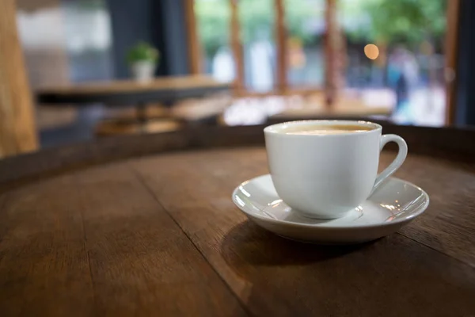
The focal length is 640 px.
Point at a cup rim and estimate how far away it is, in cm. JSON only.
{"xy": [362, 123], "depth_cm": 54.6}
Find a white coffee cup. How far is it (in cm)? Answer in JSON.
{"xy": [327, 165], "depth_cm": 49.1}
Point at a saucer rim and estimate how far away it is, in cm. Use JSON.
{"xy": [337, 227], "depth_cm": 45.3}
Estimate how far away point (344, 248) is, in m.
0.480
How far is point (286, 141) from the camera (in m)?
0.499
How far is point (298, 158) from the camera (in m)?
0.497
